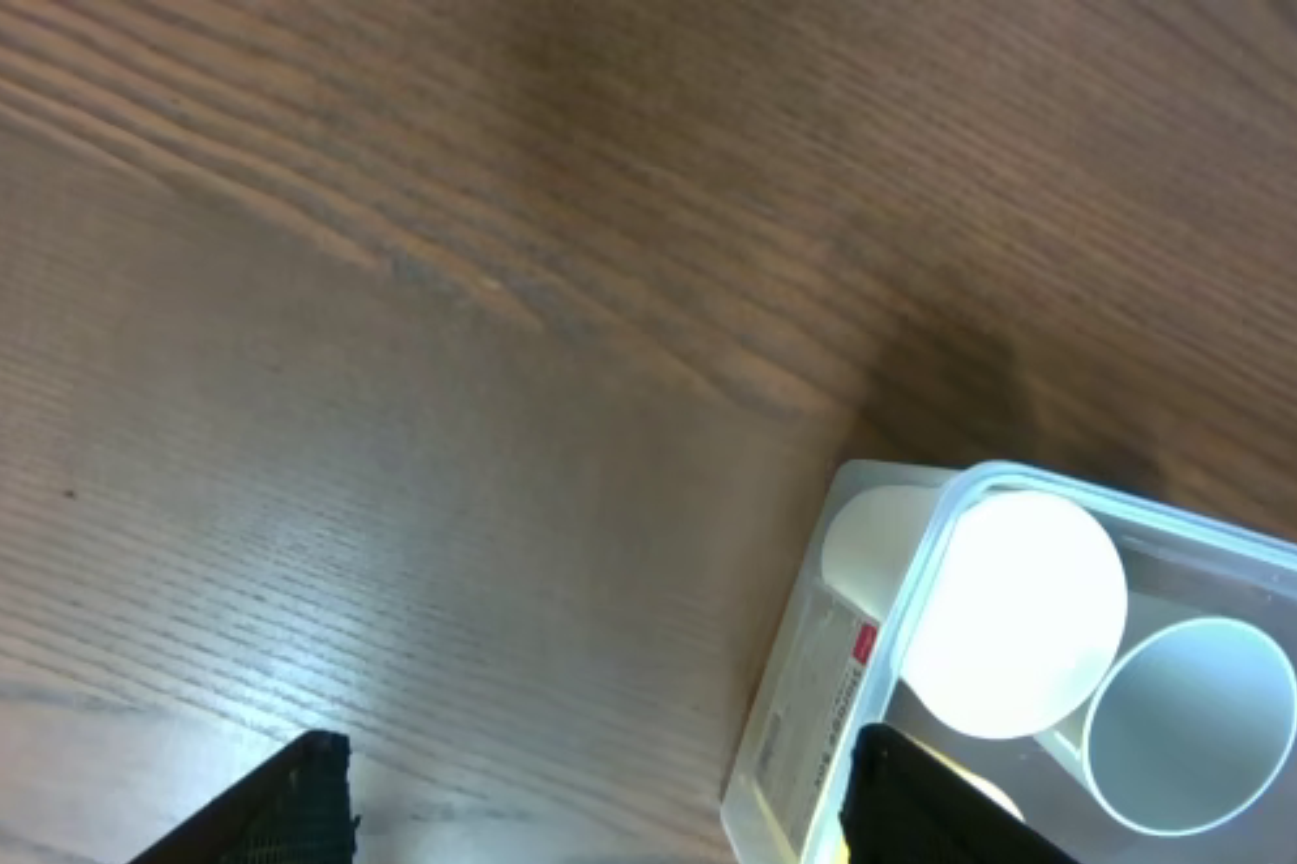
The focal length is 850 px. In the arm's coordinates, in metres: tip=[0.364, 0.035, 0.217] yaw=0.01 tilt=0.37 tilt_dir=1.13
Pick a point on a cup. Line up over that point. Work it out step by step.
Cup: at (1175, 745)
Where the gripper would land: (476, 486)
Gap right in the picture ≈ 0.243 m
Gap up in the picture ≈ -0.087 m
Picture right, in the arm's axes = (cos(yaw), sin(yaw)) = (cos(0.01), sin(0.01)) = (1.000, 0.010)
Picture up, in the arm's axes = (-sin(yaw), cos(yaw)) = (-0.010, 1.000)
Move = gap right * picture right + gap up * picture up = 0.243 * (1.000, 0.010) + (-0.087) * (-0.010, 1.000) = (0.244, -0.085) m
Target = tip + move = (0.364, 0.035) + (0.244, -0.085) = (0.608, -0.050) m
Distance to move = sqrt(0.244^2 + (-0.085)^2) = 0.258 m
Lined up before moving (within 0.02 m)? 0.258 >= 0.02, so no
